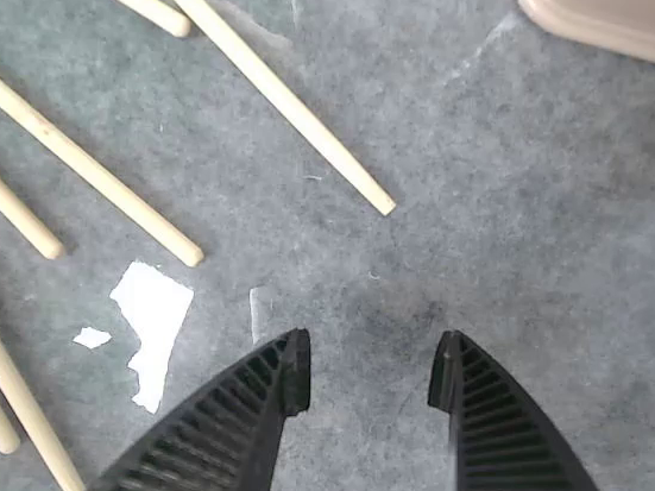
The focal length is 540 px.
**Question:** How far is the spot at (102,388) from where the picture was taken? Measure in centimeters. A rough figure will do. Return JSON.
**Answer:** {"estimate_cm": 16}

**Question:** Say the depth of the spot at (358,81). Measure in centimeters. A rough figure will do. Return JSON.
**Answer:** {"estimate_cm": 15}

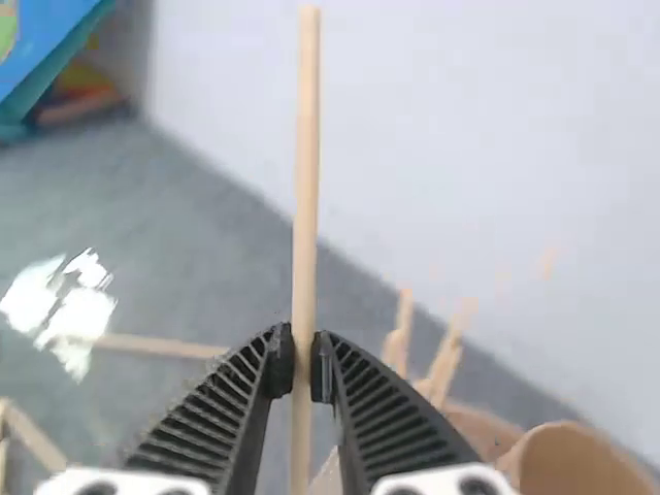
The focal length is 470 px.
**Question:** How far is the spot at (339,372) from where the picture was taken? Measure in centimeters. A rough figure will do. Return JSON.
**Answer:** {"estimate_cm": 11}

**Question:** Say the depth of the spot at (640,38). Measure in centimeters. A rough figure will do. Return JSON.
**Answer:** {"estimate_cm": 32}

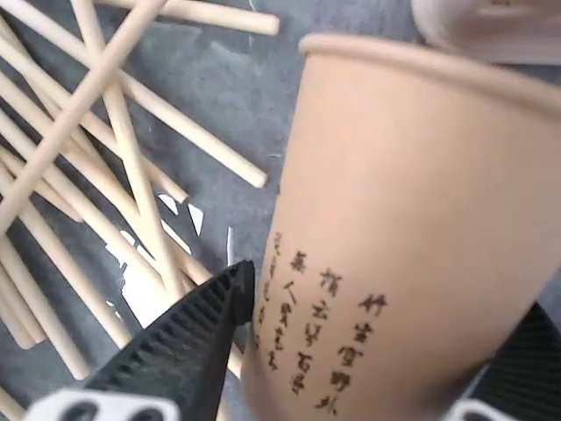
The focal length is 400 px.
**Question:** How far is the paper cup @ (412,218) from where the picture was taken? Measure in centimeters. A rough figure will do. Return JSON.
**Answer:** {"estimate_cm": 7}

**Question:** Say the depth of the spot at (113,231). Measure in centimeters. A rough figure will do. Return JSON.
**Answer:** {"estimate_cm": 14}

